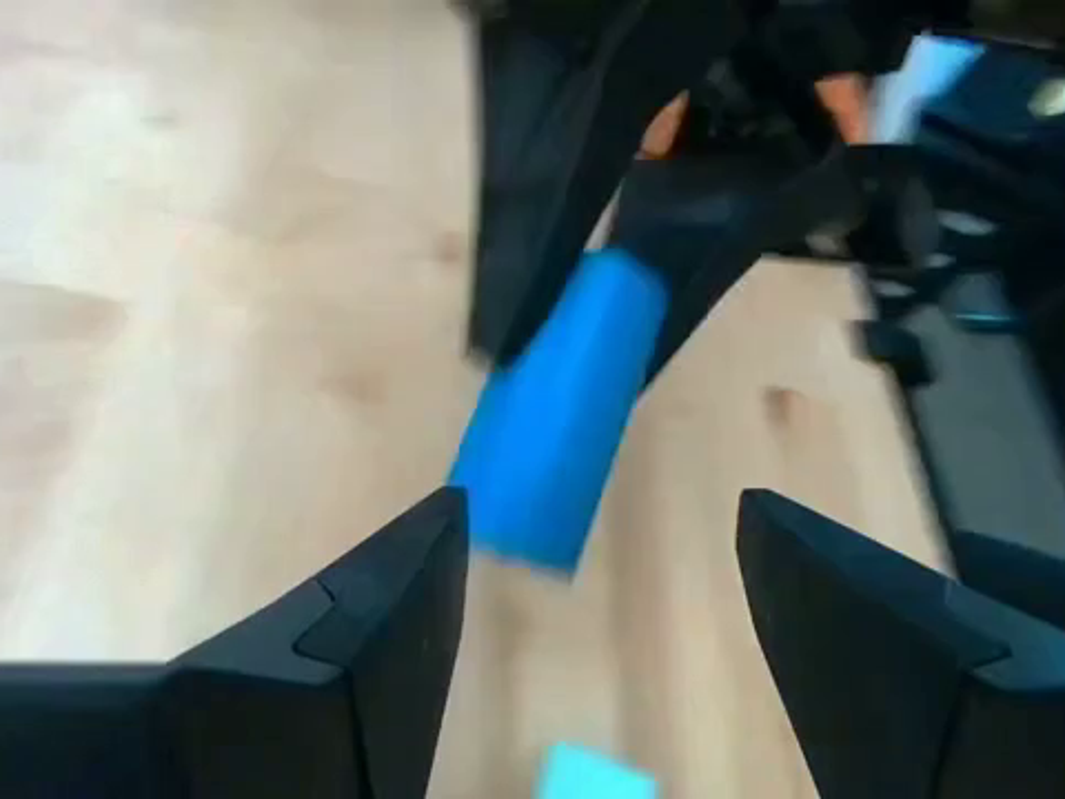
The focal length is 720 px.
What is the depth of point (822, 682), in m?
0.08
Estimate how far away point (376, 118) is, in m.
0.34
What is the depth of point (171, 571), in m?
0.21
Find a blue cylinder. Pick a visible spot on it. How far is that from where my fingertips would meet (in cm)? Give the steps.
Where the fingertips would meet: pixel (603, 531), depth ≈ 11.0 cm
Blue cylinder: pixel (542, 436), depth ≈ 13.1 cm
Ahead = object depth − fingertip depth = 13.1 − 11.0 = 2.1 cm
Right of the fingertips ≈ -0.9 cm
Down from the fingertips ≈ -1.4 cm
Total distance = √(ahead² + right² + down²) = √(2.1² + (-0.9)² + (-1.4)²) = 2.7 cm
